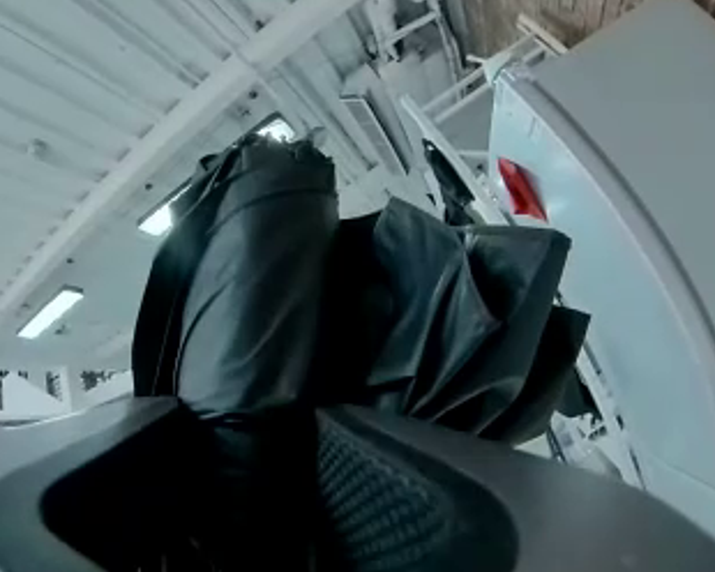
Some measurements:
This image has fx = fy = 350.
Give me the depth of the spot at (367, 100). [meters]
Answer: 2.01 m
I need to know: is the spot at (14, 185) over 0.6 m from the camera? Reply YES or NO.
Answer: YES
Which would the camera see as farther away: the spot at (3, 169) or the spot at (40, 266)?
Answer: the spot at (40, 266)
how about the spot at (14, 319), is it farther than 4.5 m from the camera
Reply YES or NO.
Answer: NO
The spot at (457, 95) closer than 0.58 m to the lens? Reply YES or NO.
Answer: NO
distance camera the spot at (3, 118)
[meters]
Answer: 1.07 m
